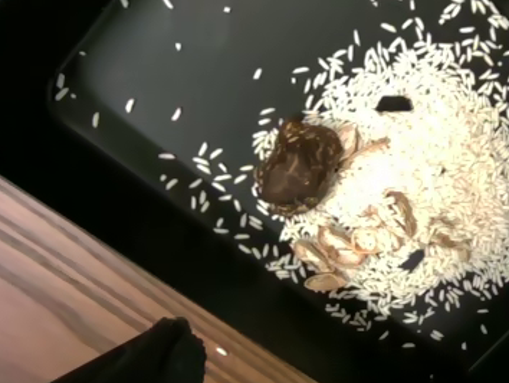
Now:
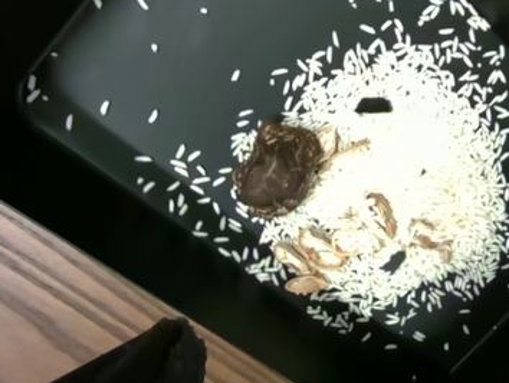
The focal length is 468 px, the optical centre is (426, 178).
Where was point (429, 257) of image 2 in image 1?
[447, 255]
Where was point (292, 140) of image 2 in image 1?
[313, 138]
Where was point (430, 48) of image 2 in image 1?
[451, 46]
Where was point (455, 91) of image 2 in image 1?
[475, 90]
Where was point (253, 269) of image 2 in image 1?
[273, 267]
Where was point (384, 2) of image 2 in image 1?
[405, 0]
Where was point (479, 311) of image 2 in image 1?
[497, 311]
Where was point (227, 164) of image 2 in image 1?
[249, 162]
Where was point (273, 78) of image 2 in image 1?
[295, 76]
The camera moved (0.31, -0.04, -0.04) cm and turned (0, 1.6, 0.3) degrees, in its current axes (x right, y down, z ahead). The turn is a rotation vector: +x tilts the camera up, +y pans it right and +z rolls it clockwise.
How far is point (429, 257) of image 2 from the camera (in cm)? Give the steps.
In image 1: (447, 255)
Lens distortion: small
With the camera's turn undone = (447, 255) rotated by (0, -1.6, -0.3) degrees = (434, 255)
Parallax in x = 434 - 429 = 5 px, too small to triangulate
Depth: about 23.7 cm
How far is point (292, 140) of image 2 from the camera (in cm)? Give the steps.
In image 1: (313, 138)
Lens distortion: small
With the camera's turn undone = (313, 138) rotated by (0, -1.6, -0.3) degrees = (299, 138)
Parallax in x = 299 - 292 = 7 px, too small to triangulate
Depth: about 19.7 cm
